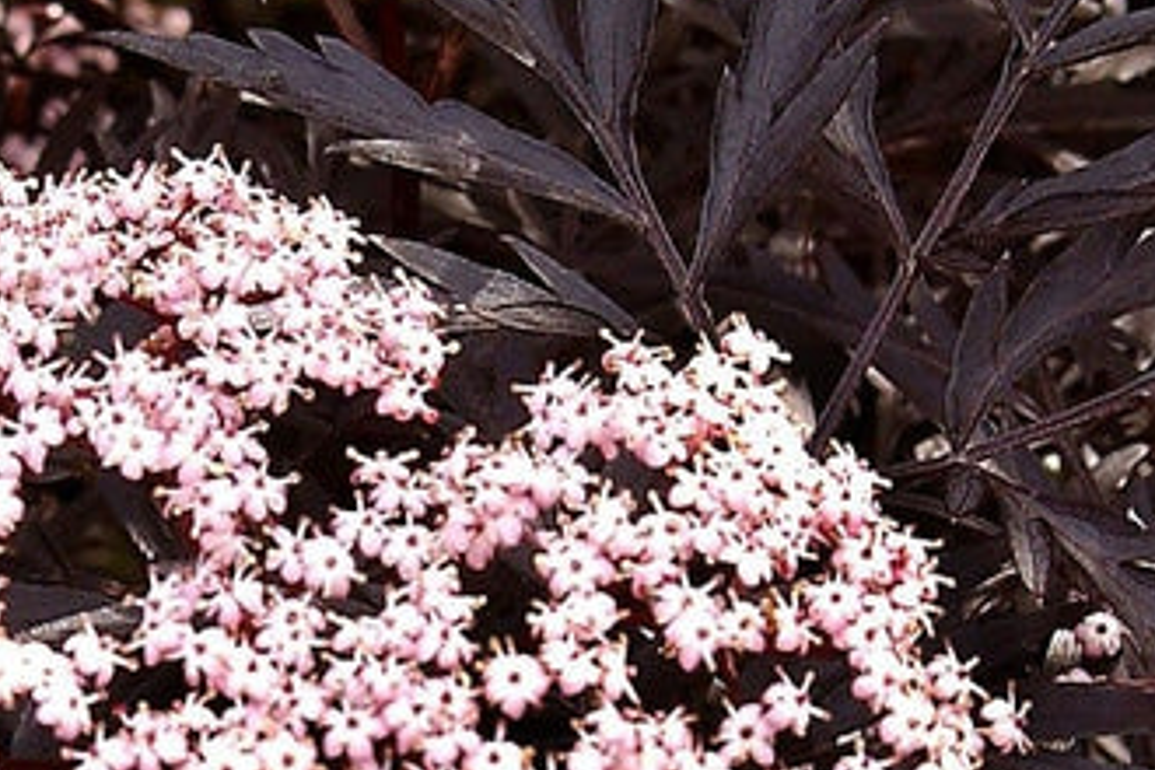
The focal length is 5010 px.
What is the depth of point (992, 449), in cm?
59.5
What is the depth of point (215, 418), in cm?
57.6
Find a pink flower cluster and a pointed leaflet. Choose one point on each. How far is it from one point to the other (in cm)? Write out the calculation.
Pink flower cluster: pixel (267, 761), depth ≈ 54.3 cm
Pointed leaflet: pixel (386, 113), depth ≈ 59.9 cm
Gap in the image plane ≈ 7.9 cm
Depth gap = 59.9 - 54.3 = 5.6 cm
Straight-line distance = √(gap in the image plane² + depth gap²) = √(7.9² + 5.6²) = 9.7 cm
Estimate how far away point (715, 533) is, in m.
0.565
